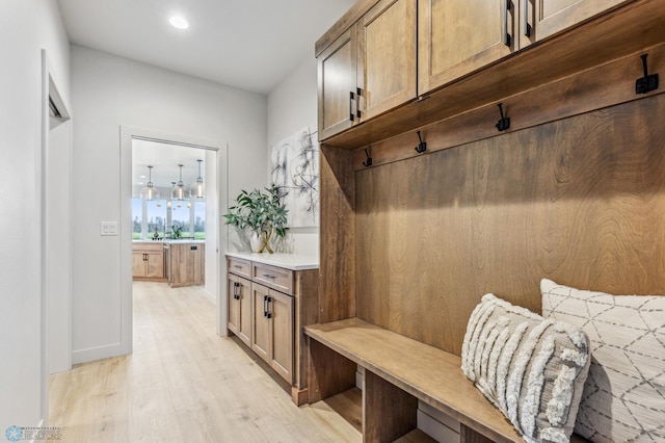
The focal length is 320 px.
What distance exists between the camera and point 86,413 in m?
1.99

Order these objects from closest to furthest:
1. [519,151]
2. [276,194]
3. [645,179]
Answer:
[645,179]
[519,151]
[276,194]

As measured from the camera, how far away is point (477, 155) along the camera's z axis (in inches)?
59.6

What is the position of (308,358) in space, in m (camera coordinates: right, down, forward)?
(-0.16, 0.90, 2.09)

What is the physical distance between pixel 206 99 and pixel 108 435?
2970 mm

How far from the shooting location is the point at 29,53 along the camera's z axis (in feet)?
5.07

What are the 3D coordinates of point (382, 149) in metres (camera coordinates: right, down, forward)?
(0.32, -0.46, 2.02)

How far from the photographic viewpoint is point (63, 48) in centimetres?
244

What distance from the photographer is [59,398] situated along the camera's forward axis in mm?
2150

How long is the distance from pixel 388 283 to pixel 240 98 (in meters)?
2.76

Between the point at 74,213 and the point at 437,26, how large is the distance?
309cm

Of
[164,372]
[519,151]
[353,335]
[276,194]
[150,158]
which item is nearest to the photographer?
[519,151]

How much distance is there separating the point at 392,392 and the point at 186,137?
298 centimetres

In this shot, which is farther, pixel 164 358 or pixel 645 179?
pixel 164 358

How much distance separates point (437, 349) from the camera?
164 centimetres

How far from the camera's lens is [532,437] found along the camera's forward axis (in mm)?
940

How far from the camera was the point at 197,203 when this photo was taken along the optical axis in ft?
33.4

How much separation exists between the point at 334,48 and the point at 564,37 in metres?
1.30

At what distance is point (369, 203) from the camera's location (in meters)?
2.15

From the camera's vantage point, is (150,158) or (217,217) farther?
(150,158)

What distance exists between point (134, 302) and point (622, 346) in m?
5.58

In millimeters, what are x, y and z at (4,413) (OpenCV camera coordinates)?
(-1218, 712, 1180)

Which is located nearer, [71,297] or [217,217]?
[71,297]
